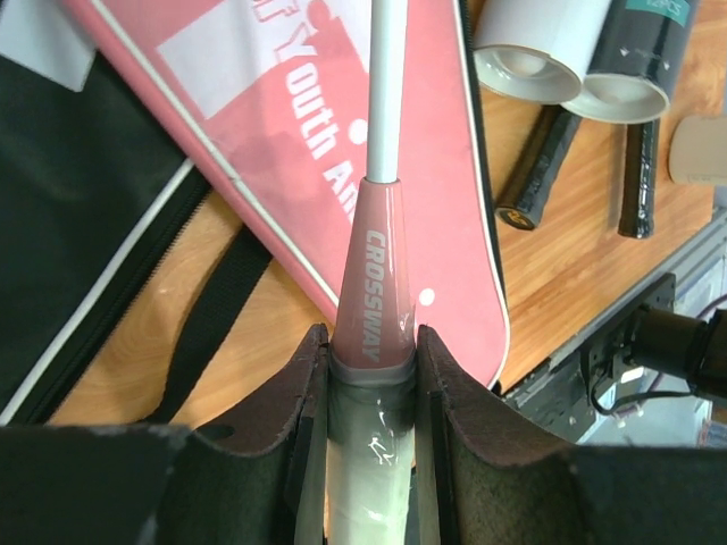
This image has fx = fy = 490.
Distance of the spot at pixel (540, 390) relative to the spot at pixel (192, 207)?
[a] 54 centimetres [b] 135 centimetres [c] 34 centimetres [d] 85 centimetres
c
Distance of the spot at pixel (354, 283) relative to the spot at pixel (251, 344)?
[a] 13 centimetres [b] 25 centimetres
a
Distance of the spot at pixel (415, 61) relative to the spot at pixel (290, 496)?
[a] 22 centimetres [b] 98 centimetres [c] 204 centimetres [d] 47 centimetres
a
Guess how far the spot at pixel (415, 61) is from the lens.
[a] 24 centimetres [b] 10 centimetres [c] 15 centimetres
a
